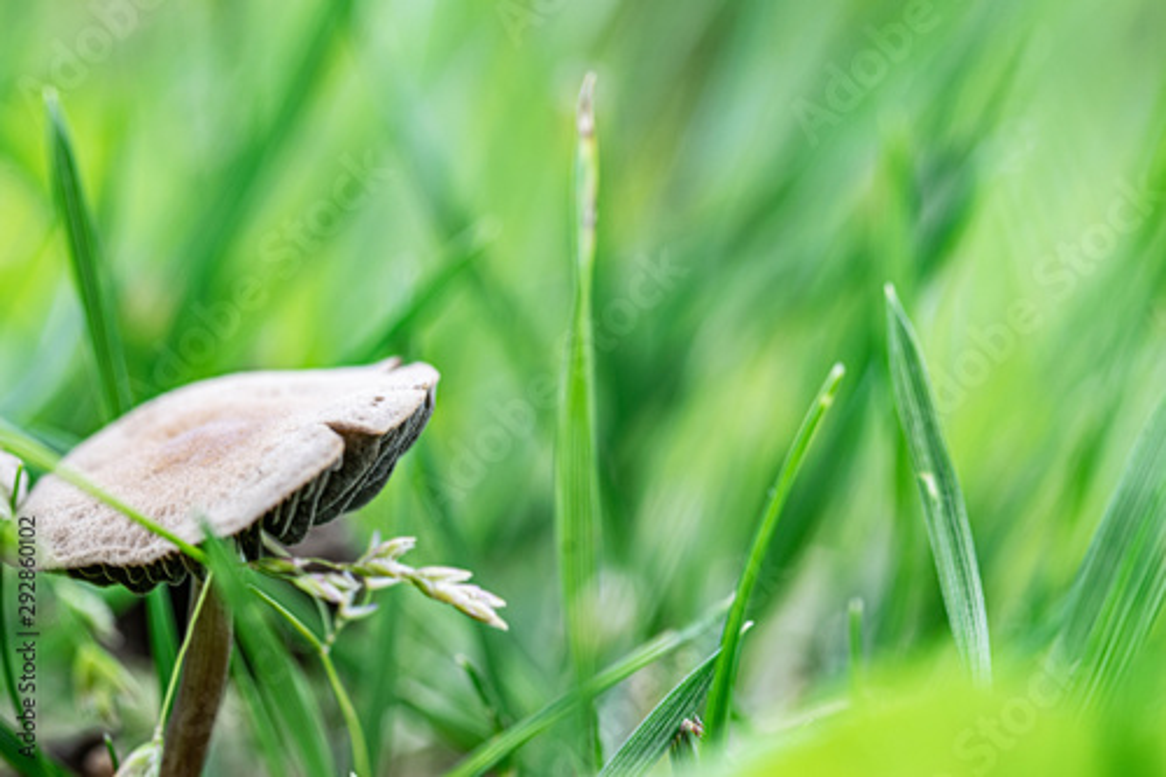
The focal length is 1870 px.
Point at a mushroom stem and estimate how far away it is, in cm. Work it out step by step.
Pixel: (199, 689)
Edge pixels: (180, 775), (218, 593)
Apparent size = √((218 - 180)² + (775 - 593)²) = 186 px
True size ≈ 1.2 cm
Distance from the camera = focal length × true size / apparent size = 1870 × 1.2 / 186 = 12.1 cm
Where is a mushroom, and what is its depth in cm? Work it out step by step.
Pixel: (225, 491)
Edge pixels: (103, 584), (397, 360)
Apparent size = √((397 - 103)² + (584 - 360)²) = 370 px
True size ≈ 2.2 cm
Distance from the camera = focal length × true size / apparent size = 1870 × 2.2 / 370 = 11.1 cm
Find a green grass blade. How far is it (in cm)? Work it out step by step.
Pixel: (579, 439)
Edge pixels: (584, 766), (588, 75)
Apparent size = √((588 - 584)² + (766 - 75)²) = 691 px
True size ≈ 4.8 cm
Distance from the camera = focal length × true size / apparent size = 1870 × 4.8 / 691 = 13.0 cm
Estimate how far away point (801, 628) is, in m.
0.169
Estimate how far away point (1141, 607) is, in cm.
11.0
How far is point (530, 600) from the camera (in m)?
0.170
